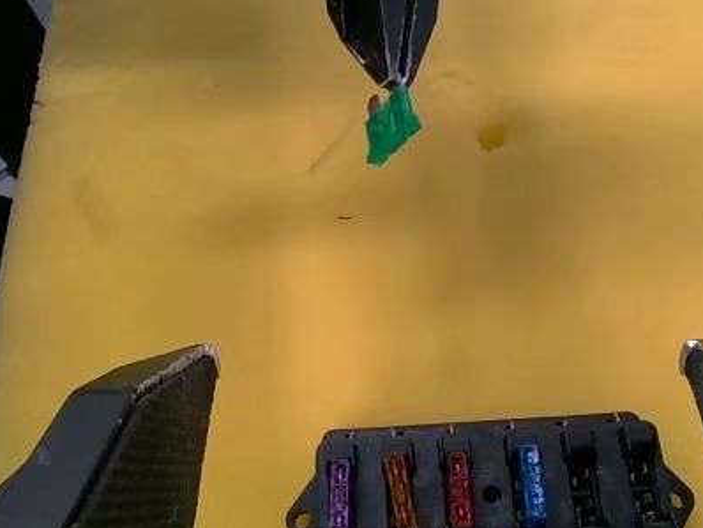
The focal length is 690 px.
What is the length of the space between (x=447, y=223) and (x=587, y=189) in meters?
0.050

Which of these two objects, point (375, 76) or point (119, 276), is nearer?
point (375, 76)

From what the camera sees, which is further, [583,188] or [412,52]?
[583,188]

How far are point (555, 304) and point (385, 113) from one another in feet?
0.290

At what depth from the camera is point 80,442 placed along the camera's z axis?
6.9 cm

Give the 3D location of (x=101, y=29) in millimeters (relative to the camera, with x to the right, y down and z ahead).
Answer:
(-106, -100, 305)

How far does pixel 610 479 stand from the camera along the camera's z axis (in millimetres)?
165

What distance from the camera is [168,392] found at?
84 millimetres

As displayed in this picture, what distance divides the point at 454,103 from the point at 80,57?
0.516 feet

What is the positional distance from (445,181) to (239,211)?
74mm

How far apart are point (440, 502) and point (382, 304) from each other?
75mm

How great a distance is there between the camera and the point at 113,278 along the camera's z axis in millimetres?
242

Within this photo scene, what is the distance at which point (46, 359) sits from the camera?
0.230 m

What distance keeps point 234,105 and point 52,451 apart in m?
0.222

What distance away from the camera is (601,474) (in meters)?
0.166

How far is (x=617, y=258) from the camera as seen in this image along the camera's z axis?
0.224 metres

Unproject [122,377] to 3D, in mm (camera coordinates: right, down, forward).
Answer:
(-27, 14, 84)

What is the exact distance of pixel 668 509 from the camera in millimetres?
159

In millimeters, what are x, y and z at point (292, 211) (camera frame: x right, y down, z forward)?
(-20, -18, 247)

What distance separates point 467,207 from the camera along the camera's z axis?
0.241 m

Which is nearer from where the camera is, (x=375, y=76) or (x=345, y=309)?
(x=375, y=76)
